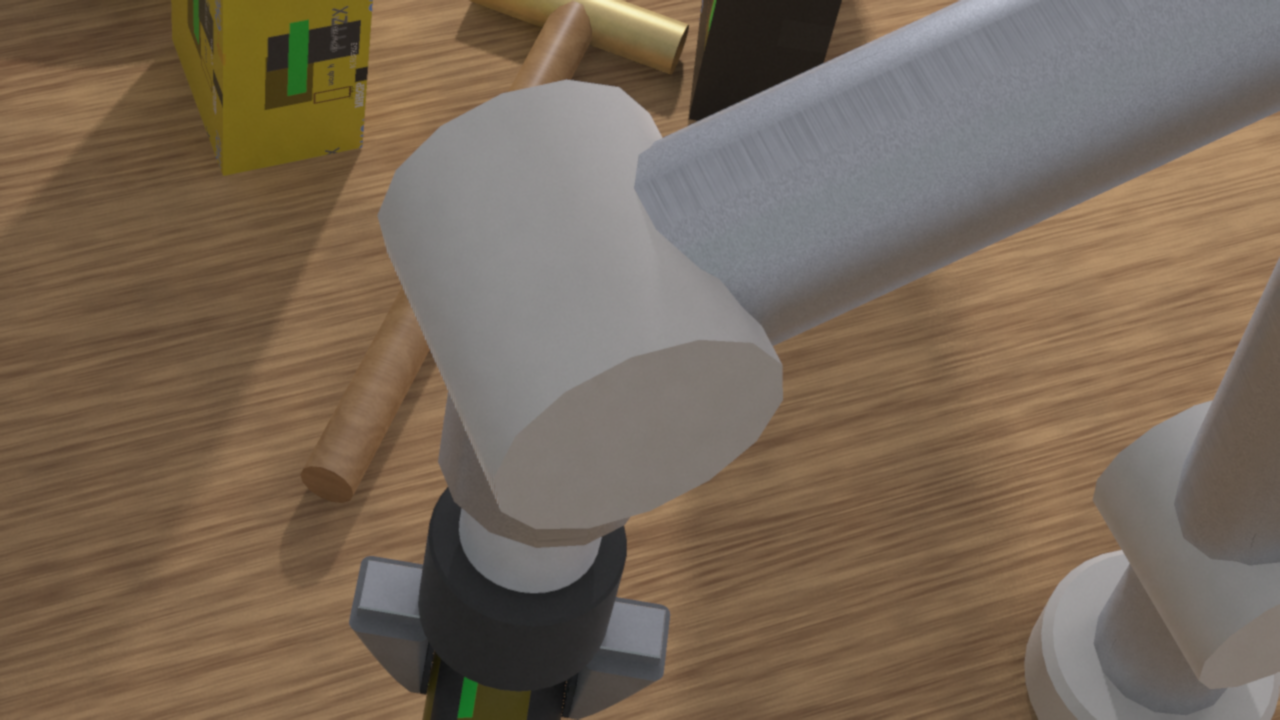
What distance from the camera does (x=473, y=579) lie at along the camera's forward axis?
0.71m

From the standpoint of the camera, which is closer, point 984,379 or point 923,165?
point 923,165

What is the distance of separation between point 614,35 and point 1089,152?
2.055 ft

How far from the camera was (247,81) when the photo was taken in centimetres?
110.6

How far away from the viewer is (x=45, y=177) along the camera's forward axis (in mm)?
1140

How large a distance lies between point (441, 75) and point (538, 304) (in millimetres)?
638

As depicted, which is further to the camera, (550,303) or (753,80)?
(753,80)

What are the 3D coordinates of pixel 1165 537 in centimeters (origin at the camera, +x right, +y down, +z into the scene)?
(20.3, 6.9, 93.8)

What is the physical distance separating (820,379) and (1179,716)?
0.23 metres

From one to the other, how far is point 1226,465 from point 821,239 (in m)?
0.33

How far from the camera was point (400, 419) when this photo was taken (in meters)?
1.09

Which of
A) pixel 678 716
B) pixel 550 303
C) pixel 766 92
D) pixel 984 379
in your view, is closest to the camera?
pixel 550 303

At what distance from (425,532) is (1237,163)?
1.574 ft

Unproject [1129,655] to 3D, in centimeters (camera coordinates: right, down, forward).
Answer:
(20.2, 12.2, 100.1)

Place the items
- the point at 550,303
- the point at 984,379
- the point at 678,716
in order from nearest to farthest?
the point at 550,303 < the point at 678,716 < the point at 984,379

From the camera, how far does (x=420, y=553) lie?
105.1 cm

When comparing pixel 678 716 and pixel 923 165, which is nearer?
pixel 923 165

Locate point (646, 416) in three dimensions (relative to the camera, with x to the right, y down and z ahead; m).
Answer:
(0.002, 0.014, 0.604)

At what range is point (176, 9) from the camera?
3.834 ft

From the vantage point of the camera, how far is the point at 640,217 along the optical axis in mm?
604

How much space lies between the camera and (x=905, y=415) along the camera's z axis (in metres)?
1.13

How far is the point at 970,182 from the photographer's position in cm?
60.9

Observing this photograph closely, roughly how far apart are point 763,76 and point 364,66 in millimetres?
197
